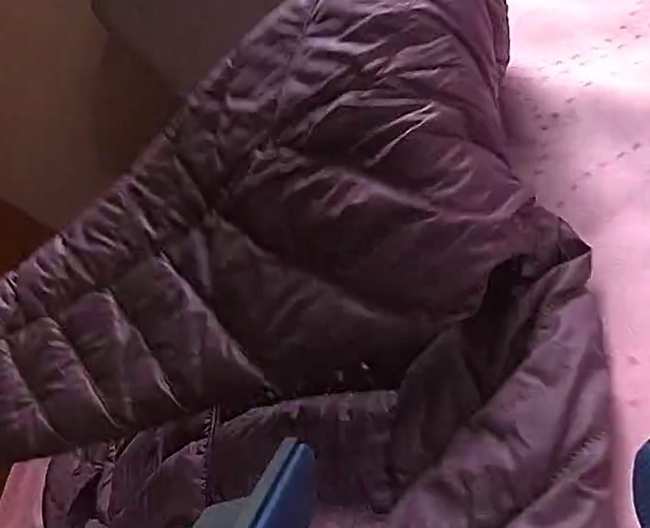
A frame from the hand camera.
**Could you estimate how far the surface at <519, 503> is from the camera?**
14 centimetres

**In terms of depth, which comes first from the camera: the surface at <79, 63> or the surface at <313, 400>?**
the surface at <313, 400>

**how far between the surface at <519, 503> and the surface at <313, 400>**
11 centimetres

